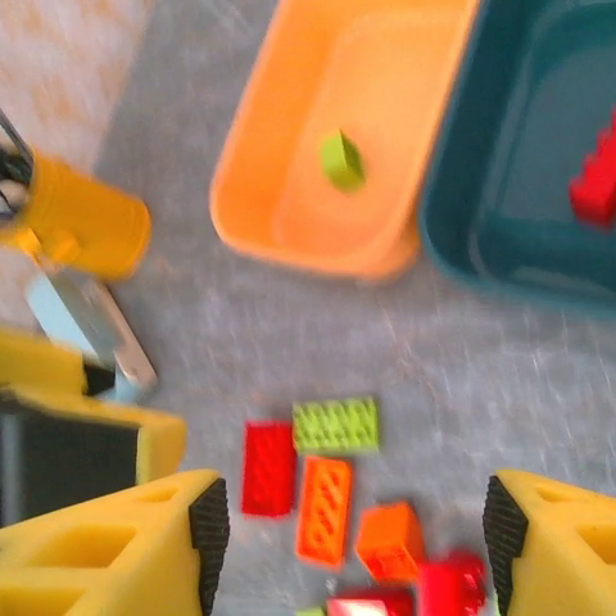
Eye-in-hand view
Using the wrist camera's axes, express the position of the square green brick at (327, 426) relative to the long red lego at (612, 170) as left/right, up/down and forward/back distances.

Left: 16.0 centimeters; down: 15.8 centimeters; forward: 7.3 centimeters

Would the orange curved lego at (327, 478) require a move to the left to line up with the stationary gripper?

No

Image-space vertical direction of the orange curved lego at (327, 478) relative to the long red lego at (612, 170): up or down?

Down

